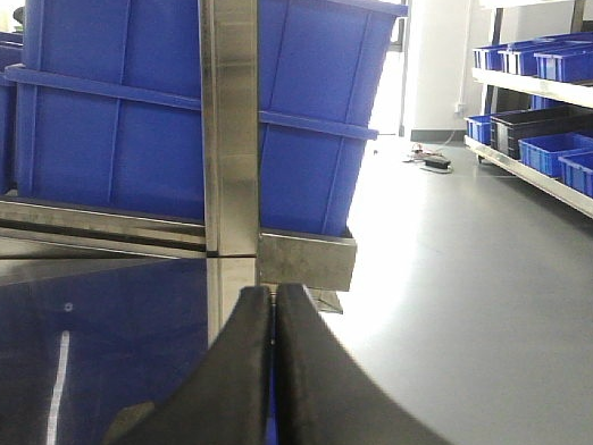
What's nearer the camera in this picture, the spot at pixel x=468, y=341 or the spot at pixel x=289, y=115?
spot at pixel x=289, y=115
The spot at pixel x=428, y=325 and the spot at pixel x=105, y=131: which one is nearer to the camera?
spot at pixel x=105, y=131
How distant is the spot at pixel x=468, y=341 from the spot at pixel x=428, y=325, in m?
0.17
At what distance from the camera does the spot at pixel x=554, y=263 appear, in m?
2.90
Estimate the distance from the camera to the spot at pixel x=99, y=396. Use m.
0.41
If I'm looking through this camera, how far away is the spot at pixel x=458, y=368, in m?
2.07
